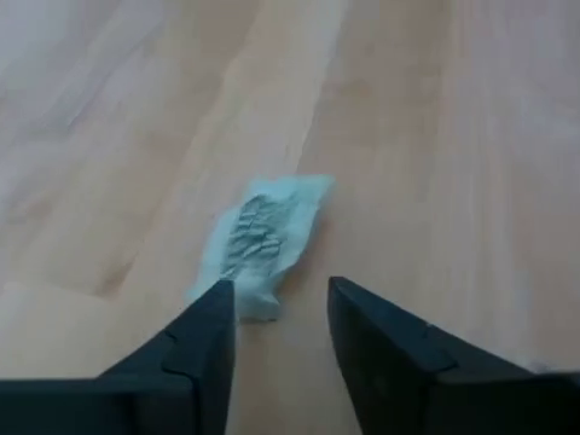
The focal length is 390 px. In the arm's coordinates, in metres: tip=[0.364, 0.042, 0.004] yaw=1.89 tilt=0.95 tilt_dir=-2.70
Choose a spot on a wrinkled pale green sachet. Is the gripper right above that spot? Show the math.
Wrinkled pale green sachet: pixel (265, 237)
Going straight down, the gripper lands at: (281, 302)
Gap right in the image ≈ -0.003 m
Gap up in the image ≈ 0.020 m
Image right, in the arm's axes = (cos(yaw), sin(yaw)) = (cos(1.89), sin(1.89)) = (-0.314, 0.949)
Image up, in the arm's axes = (-sin(yaw), cos(yaw)) = (-0.949, -0.314)
Move = gap right · image right + gap up · image up = -0.003 · (-0.314, 0.949) + 0.020 · (-0.949, -0.314) = (-0.018, -0.009) m
Goal = tip + move = (0.364, 0.042) + (-0.018, -0.009) = (0.346, 0.033) m
Distance to move = √((-0.018)² + (-0.009)²) = 0.02012 m
Lined up (within 0.02 m)? 0.02012 ≥ 0.02, so no
